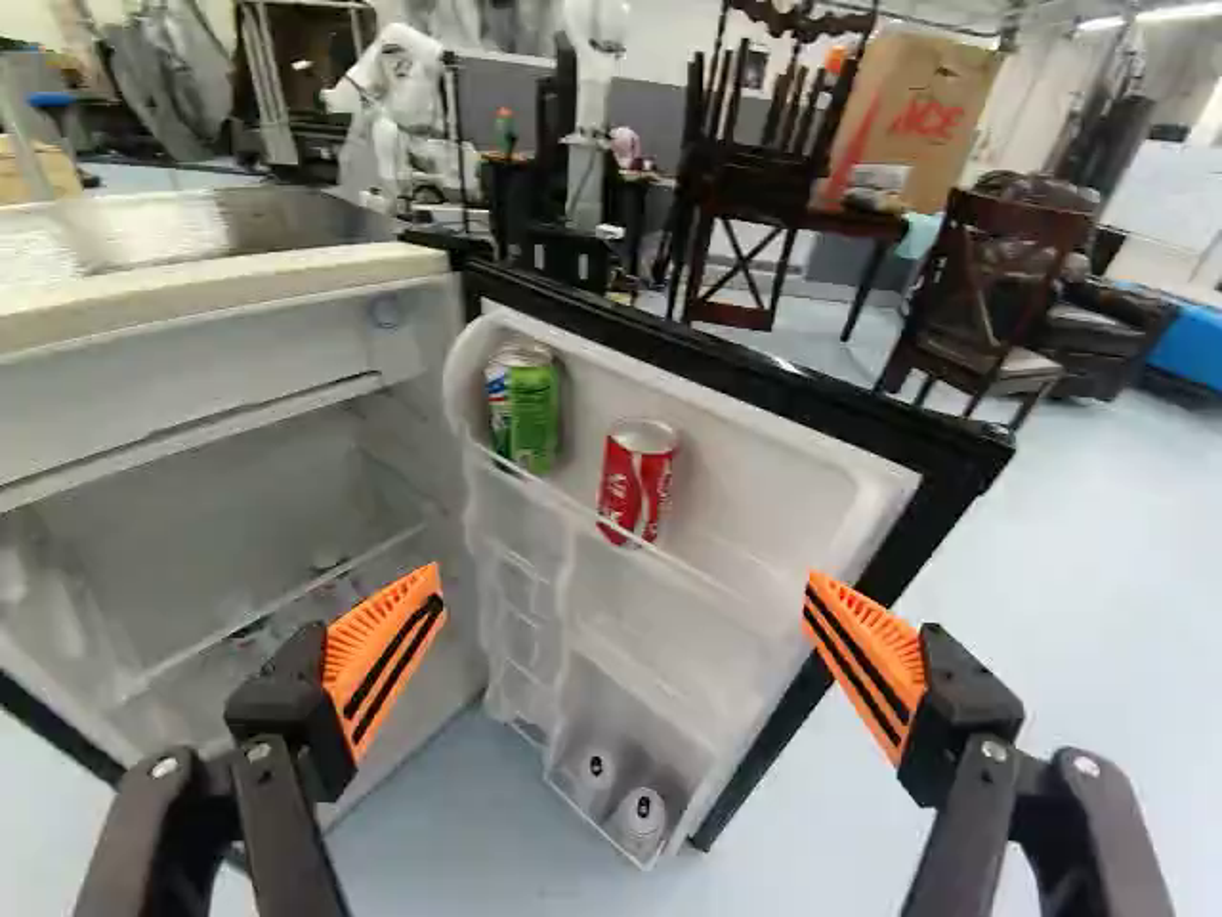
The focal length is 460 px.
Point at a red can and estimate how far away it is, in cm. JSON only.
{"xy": [638, 457], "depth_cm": 33.9}
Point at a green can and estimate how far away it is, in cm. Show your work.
Location: (520, 377)
Endpoints: (522, 342), (522, 467)
Size in the image = 467 - 342 = 125 px
Actual size ≈ 11.5 cm
Distance from the camera = focal length × actual size / size in the image = 460 × 11.5 / 125 = 42.3 cm
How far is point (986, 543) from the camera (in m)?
1.482
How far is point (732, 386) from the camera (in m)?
0.332
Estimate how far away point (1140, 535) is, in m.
1.615
